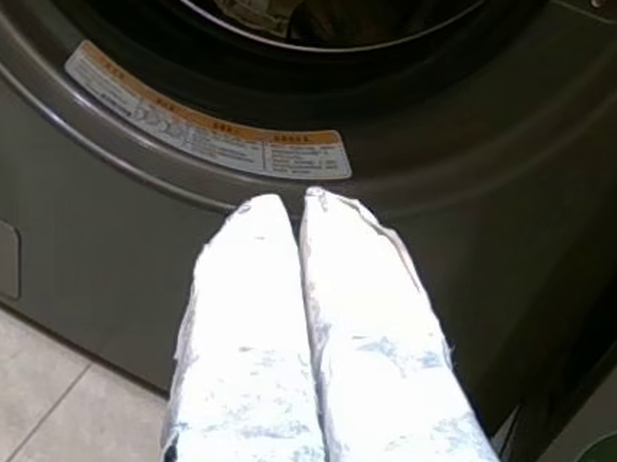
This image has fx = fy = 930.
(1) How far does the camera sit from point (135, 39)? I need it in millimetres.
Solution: 692 millimetres
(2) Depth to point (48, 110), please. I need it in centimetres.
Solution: 72.3 centimetres
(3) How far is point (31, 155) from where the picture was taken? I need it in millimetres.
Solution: 777 millimetres
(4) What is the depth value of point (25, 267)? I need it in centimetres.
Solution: 88.7 centimetres
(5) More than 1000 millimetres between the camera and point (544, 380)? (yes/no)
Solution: no
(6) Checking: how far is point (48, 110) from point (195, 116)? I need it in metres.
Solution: 0.130 metres
